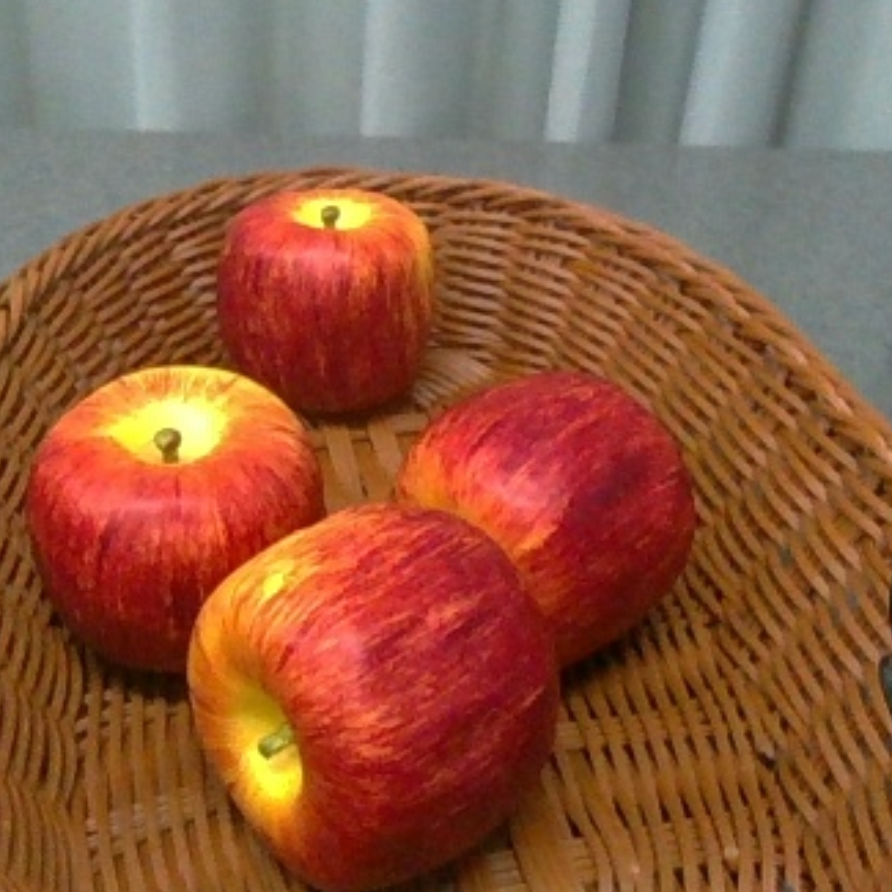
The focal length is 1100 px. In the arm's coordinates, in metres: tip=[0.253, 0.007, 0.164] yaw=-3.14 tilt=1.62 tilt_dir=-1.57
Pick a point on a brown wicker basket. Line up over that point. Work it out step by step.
Brown wicker basket: at (720, 822)
Where the gripper would land: below the image
Gap right in the image ≈ 0.081 m
Gap up in the image ≈ 0.080 m
Image right, in the arm's axes = (cos(yaw), sin(yaw)) = (cos(-3.14), sin(-3.14)) = (-1.000, -0.002)
Image up, in the arm's axes = (-sin(yaw), cos(yaw)) = (0.002, -1.000)
Move = gap right × image right + gap up × image up = 0.081 × (-1.000, -0.002) + 0.080 × (0.002, -1.000) = (-0.081, -0.080) m
Target = tip + move = (0.253, 0.007) + (-0.081, -0.080) = (0.172, -0.073) m
Distance to move = √((-0.081)² + (-0.080)²) = 0.114 m
Lined up before the move (within 0.02 m)? 0.114 ≥ 0.02, so no
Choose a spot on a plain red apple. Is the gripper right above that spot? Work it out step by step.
Plain red apple: at (374, 676)
Where the gripper would land: below the image
Gap right in the image ≈ 0.003 m
Gap up in the image ≈ 0.063 m
Image right, in the arm's axes = (cos(yaw), sin(yaw)) = (cos(-3.14), sin(-3.14)) = (-1.000, -0.002)
Image up, in the arm's axes = (-sin(yaw), cos(yaw)) = (0.002, -1.000)
Move = gap right × image right + gap up × image up = 0.003 × (-1.000, -0.002) + 0.063 × (0.002, -1.000) = (-0.003, -0.063) m
Target = tip + move = (0.253, 0.007) + (-0.003, -0.063) = (0.250, -0.056) m
Distance to move = √((-0.003)² + (-0.063)²) = 0.063 m
Lined up (within 0.02 m)? 0.063 ≥ 0.02, so no
